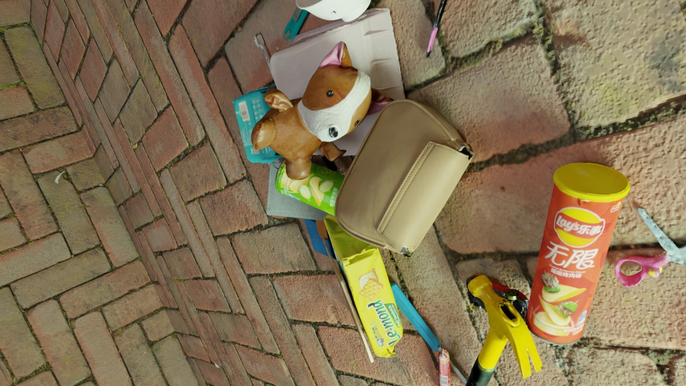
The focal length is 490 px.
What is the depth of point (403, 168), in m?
0.629
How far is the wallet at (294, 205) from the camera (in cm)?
90.5
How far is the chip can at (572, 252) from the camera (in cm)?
56.5
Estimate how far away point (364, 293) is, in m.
0.822
